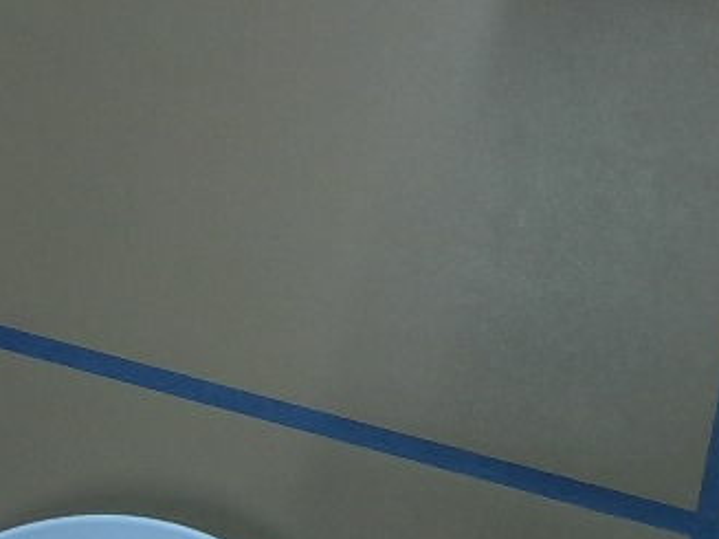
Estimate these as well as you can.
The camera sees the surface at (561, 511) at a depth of forty centimetres.
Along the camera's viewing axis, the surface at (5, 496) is forty-two centimetres out.
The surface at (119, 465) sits forty-three centimetres from the camera.
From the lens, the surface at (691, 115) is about forty-seven centimetres away.
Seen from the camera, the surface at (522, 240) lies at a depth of forty-five centimetres.
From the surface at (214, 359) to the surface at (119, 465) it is six centimetres.
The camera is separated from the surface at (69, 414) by forty-four centimetres.
